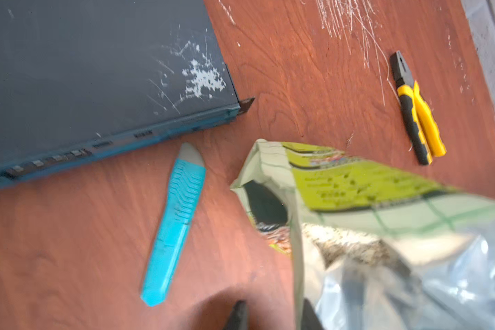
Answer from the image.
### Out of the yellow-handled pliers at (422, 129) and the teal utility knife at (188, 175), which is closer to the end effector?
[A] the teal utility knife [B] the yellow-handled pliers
A

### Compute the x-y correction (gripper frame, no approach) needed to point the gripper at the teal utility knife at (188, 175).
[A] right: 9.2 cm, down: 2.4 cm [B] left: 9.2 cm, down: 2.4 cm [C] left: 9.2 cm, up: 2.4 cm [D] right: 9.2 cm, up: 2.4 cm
B

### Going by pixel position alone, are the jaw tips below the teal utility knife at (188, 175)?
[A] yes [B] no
A

